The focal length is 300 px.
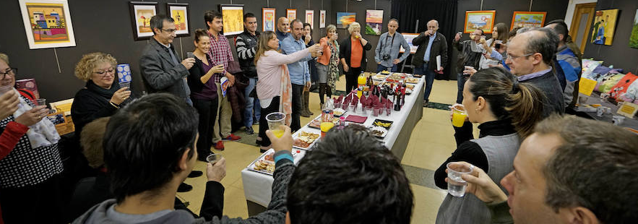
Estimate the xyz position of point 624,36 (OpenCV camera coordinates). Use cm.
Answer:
(450, -111, 437)

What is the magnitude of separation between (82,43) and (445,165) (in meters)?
3.62

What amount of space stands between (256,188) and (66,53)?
8.40 ft

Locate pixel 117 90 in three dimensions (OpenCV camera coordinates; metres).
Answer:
(-1.56, -0.17, 2.32)

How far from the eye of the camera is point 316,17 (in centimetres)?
827

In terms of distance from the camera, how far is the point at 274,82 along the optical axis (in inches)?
142

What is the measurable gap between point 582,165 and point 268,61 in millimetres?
3144

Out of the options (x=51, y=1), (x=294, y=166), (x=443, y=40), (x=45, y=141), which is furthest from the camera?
(x=443, y=40)

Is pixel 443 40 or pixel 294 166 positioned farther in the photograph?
pixel 443 40

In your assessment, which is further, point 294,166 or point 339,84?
point 339,84

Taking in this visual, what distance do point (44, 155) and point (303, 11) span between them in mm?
6333

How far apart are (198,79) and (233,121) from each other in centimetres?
137

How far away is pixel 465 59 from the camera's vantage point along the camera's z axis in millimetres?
5363

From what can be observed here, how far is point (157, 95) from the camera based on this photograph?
3.21 ft

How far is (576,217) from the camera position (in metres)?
0.72

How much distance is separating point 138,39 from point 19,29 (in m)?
1.14

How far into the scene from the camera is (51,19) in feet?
9.23

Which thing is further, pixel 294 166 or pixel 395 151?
pixel 395 151

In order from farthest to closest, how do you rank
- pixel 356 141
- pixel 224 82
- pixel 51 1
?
pixel 224 82
pixel 51 1
pixel 356 141

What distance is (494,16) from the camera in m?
8.17

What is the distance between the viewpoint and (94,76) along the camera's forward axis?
2.26 meters

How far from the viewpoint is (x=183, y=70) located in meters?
3.07

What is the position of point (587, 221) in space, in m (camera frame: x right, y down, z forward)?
(0.62, 0.25, 0.69)
